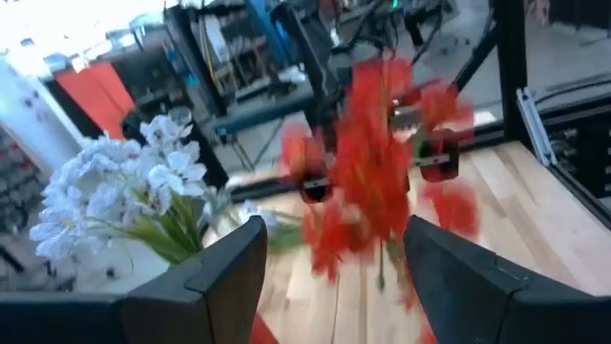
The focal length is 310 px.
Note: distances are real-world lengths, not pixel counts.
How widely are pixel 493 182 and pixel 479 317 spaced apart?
1.845 ft

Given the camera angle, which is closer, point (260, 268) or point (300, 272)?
point (260, 268)

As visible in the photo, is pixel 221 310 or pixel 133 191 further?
pixel 133 191

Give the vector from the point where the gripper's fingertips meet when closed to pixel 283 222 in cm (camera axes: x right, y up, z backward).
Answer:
(-6.1, -7.7, -52.3)

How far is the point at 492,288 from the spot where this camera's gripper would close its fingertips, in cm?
5.5

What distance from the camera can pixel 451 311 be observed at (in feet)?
0.25

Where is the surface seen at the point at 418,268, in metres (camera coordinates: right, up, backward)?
(0.034, -0.029, -0.095)

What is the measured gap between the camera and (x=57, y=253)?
0.20 metres

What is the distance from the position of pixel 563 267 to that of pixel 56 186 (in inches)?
20.97

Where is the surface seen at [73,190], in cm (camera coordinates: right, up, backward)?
(-17.8, -1.2, -23.1)

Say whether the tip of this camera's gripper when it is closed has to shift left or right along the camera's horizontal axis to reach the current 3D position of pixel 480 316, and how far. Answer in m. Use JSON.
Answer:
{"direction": "right", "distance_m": 0.027}

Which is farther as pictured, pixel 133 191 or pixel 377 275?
pixel 377 275

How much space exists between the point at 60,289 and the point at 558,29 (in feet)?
18.09

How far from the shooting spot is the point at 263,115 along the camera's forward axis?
1059 millimetres

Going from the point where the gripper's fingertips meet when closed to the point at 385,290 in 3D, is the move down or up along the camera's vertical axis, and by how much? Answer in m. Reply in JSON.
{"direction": "down", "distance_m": 0.145}

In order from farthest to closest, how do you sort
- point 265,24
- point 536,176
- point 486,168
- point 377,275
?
point 265,24
point 486,168
point 536,176
point 377,275

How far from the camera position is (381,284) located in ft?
1.47

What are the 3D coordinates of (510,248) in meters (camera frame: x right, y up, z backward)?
(0.277, -0.102, -0.421)

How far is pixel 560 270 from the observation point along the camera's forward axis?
0.37m

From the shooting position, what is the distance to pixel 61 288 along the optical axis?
2.43 m

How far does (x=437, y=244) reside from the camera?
0.08 meters

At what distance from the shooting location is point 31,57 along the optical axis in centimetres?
425.4

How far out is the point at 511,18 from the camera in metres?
0.52

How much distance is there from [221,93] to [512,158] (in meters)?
0.92

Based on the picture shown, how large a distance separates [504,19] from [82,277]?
10.307ft

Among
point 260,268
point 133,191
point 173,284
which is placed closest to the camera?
point 173,284

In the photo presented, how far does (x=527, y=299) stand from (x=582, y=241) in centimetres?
46.5
